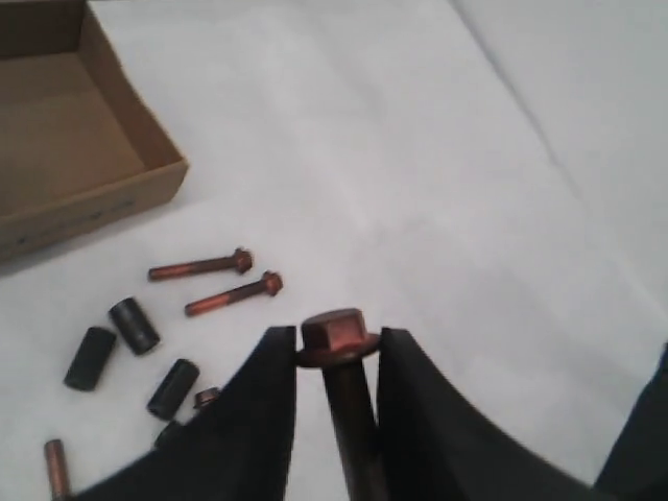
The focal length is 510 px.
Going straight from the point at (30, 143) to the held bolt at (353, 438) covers 32.7 cm.
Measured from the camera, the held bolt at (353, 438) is 10.9 cm away.
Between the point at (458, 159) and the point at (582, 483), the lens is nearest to the point at (582, 483).
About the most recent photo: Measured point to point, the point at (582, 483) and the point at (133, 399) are 29.9 cm apart.
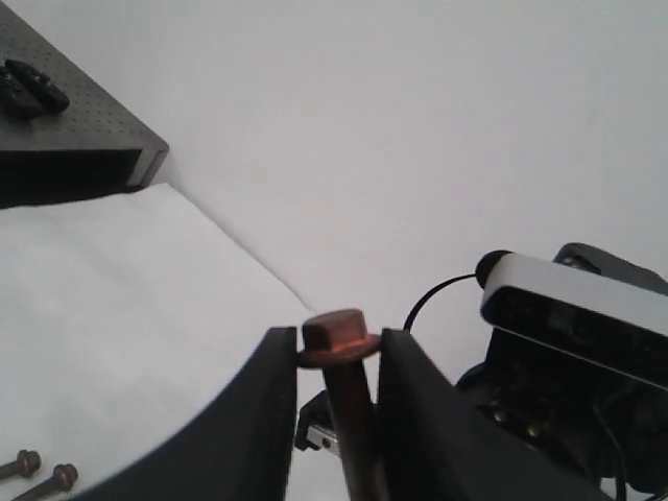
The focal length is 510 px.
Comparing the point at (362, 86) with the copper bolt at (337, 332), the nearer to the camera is the copper bolt at (337, 332).
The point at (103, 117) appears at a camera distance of 79.4 cm.
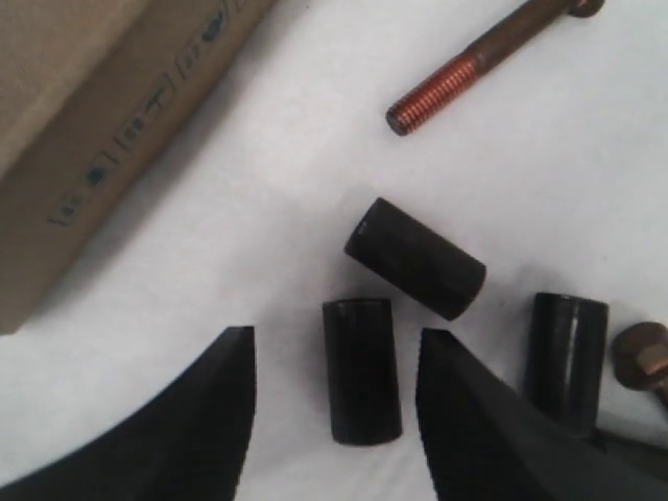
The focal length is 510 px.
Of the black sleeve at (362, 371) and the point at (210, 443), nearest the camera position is the point at (210, 443).
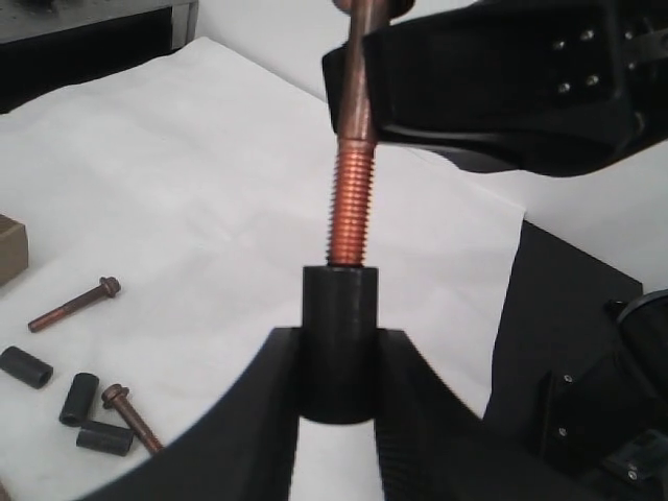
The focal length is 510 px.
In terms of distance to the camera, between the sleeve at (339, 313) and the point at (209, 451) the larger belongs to the sleeve at (339, 313).
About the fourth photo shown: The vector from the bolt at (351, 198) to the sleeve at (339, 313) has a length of 2.7 cm.
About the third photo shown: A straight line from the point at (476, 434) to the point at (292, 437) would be 6.5 cm long.
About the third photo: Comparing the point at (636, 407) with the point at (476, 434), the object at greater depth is the point at (636, 407).
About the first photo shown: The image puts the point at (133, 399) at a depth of 31.1 cm.
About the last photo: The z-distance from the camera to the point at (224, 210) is 56.9 cm.
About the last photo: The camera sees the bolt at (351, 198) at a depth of 11.8 cm.
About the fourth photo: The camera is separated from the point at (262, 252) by 53.9 cm.
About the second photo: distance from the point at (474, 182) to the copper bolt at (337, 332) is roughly 63.1 cm
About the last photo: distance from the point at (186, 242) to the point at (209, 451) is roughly 46.6 cm
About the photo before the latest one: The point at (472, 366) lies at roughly 9.6 cm from the camera.
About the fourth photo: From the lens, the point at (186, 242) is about 51.6 cm away.
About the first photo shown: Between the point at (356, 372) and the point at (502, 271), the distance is 45.9 cm.
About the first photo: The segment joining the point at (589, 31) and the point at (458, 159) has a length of 22.2 cm.
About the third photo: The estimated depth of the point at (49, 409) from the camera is 12.7 cm.
